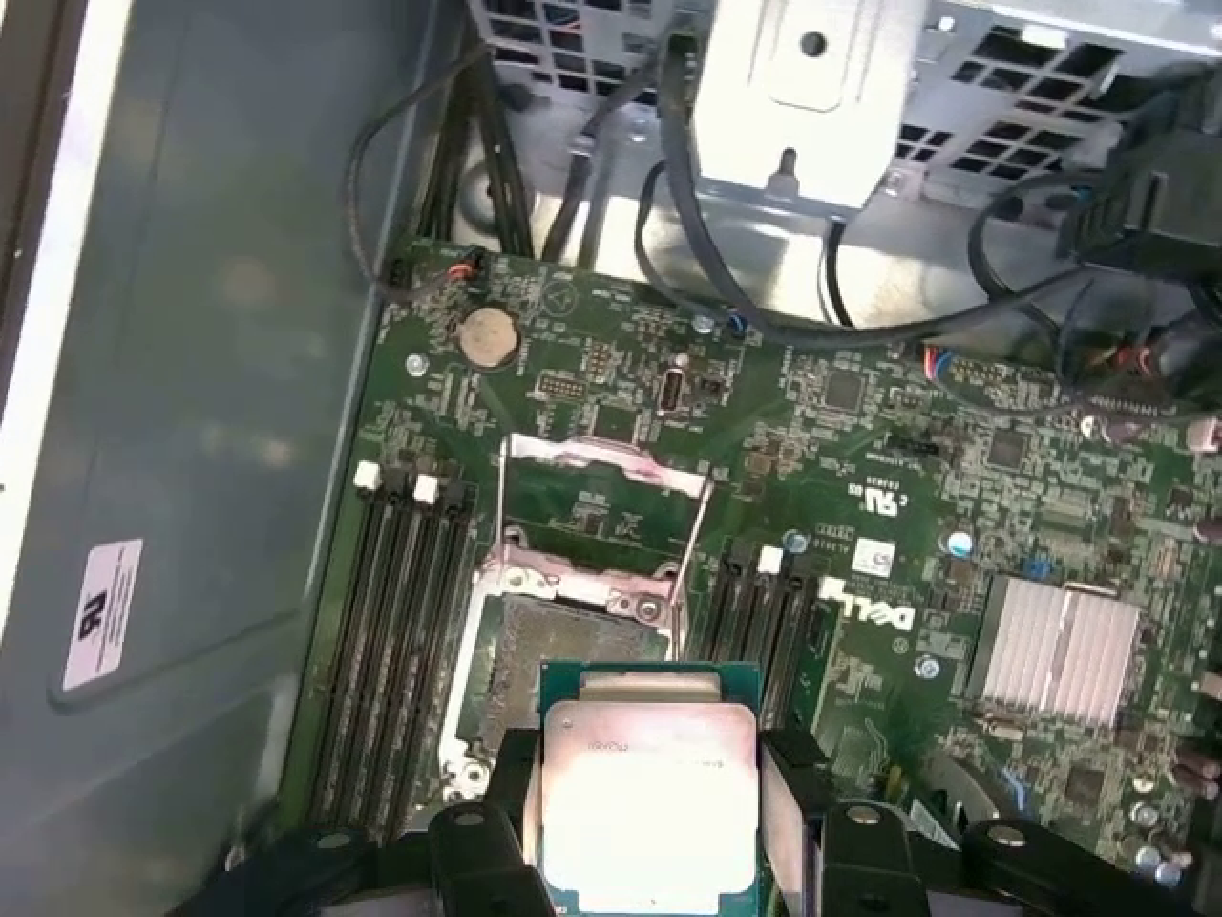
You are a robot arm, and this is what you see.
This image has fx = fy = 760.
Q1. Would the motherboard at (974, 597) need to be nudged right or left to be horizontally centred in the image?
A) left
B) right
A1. A) left

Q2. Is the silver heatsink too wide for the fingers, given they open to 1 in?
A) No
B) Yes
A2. B) Yes

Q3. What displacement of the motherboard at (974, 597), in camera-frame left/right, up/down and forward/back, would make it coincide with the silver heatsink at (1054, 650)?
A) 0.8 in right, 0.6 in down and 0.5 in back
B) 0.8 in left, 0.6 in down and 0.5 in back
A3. A) 0.8 in right, 0.6 in down and 0.5 in back

